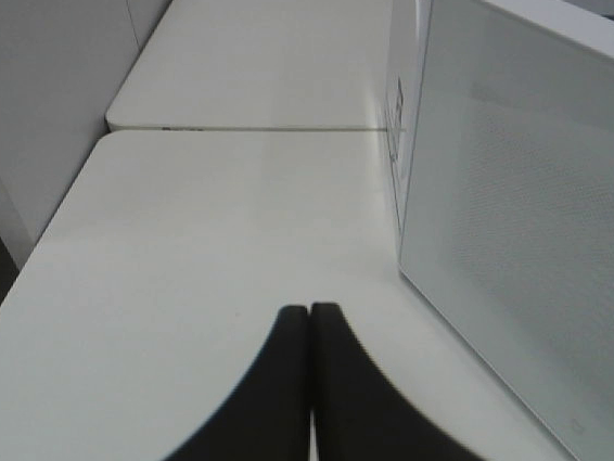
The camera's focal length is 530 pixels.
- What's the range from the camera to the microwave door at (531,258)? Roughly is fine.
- approx. 32 centimetres
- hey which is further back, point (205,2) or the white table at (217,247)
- point (205,2)
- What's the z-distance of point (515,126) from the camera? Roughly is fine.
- approx. 29 centimetres
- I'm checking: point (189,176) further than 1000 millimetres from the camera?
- nope
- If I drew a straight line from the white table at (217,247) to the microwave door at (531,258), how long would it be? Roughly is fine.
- approx. 29 centimetres
